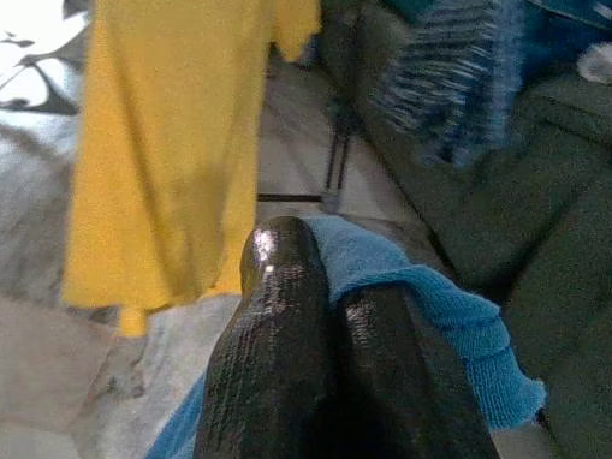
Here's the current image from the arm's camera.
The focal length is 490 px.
Of point 498,105 and the dark green sofa seen at 546,233, the one sitting further away is the dark green sofa seen at 546,233.
The camera sees point 583,117 at a depth of 0.876 m.
The Euclidean distance from point 158,118 to point 235,339 measures 0.441 m.
Relative to the camera, point 512,423 sits at a depth of 0.082 m.
From where the picture was taken, point 366,236 is about 0.089 m away.
